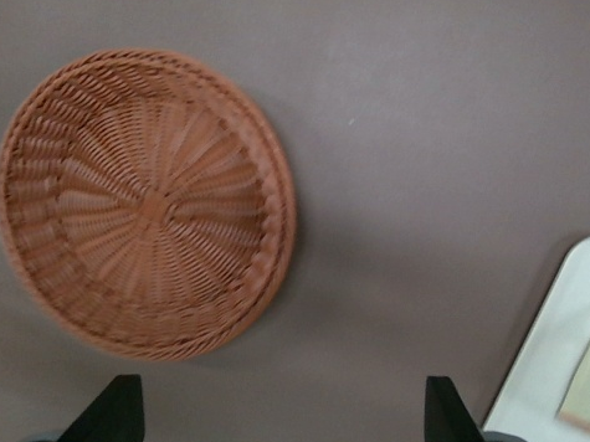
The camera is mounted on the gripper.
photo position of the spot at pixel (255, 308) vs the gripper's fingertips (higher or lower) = higher
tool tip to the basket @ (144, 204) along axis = 33.4 centimeters
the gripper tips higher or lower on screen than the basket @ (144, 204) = lower
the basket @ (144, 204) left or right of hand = left
